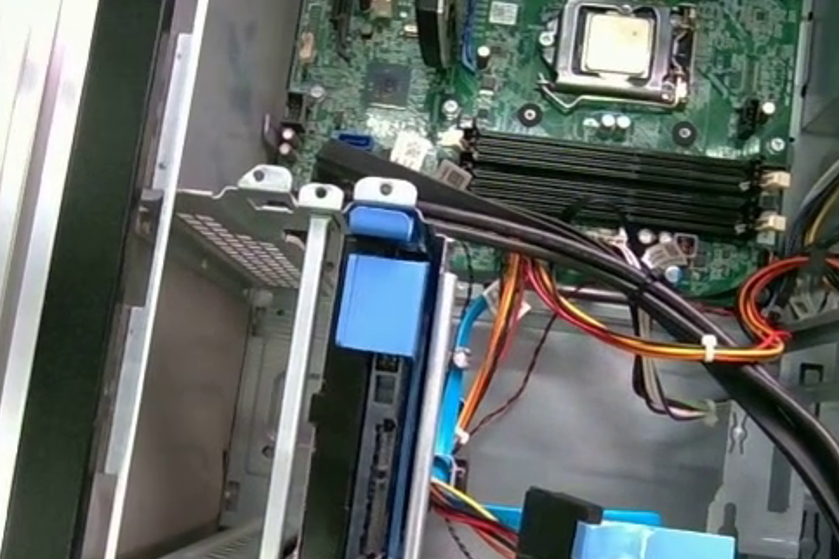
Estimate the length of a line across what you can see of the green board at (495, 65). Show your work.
Actual size ≈ 24.5 cm
Opposite edges: (292, 65), (794, 65)
Size in the image = 794 − 292 = 502 px
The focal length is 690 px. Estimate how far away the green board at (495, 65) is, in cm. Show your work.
Distance = focal length × actual size / size in the image = 690 × 24.5 / 502 = 33.7 cm
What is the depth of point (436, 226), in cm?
25.7
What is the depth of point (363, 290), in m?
0.187
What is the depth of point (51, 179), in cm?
36.4
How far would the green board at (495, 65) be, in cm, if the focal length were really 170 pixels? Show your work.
Distance = focal length × actual size / size in the image = 170 × 24.5 / 502 = 8.3 cm
